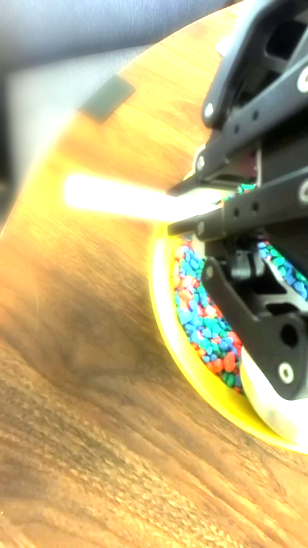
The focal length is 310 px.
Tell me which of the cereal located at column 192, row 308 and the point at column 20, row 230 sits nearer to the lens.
The cereal located at column 192, row 308.
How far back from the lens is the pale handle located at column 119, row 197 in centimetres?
14.1 cm.
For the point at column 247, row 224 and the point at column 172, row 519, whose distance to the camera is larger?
The point at column 172, row 519.
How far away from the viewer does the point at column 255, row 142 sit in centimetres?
9.1 cm.
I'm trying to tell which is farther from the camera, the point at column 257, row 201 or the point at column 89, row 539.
The point at column 89, row 539.
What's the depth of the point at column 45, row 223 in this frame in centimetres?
24.5 cm.
